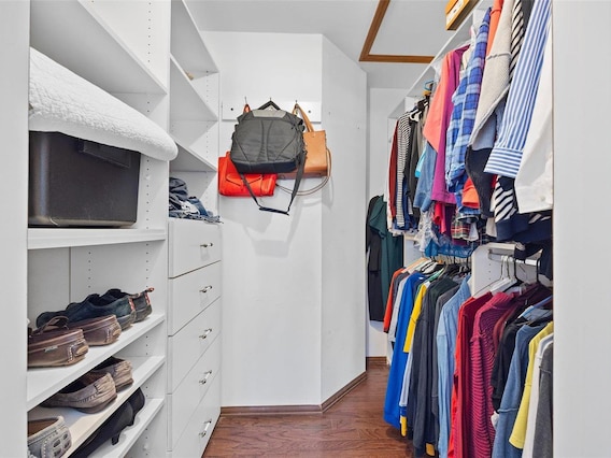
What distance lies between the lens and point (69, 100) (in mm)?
622

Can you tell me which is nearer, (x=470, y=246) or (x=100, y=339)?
(x=100, y=339)

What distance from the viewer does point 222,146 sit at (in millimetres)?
2014

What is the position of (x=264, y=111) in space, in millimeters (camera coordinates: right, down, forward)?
(-225, -639, 1888)

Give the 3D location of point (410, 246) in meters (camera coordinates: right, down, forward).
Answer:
(0.68, 0.12, 2.24)

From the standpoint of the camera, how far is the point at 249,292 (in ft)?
6.68

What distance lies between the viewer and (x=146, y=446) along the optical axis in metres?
1.16

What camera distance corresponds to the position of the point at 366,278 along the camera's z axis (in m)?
2.65

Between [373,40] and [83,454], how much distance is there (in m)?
2.32

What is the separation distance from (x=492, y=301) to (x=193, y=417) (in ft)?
4.04

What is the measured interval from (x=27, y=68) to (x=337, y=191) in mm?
1859

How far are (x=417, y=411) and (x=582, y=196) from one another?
4.54 ft

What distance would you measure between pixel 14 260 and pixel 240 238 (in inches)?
64.5

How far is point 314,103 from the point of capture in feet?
6.71

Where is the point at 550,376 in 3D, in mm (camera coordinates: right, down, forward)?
(553, 334, 777)

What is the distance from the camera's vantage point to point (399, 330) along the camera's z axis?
173 cm

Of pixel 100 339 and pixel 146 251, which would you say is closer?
pixel 100 339

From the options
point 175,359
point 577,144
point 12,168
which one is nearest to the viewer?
point 577,144

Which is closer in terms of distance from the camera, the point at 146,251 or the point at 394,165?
the point at 146,251

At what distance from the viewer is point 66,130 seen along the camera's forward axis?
633mm

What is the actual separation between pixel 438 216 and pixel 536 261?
0.36m

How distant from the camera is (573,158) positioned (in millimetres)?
326

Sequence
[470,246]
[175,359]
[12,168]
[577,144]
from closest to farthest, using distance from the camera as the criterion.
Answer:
1. [577,144]
2. [12,168]
3. [175,359]
4. [470,246]
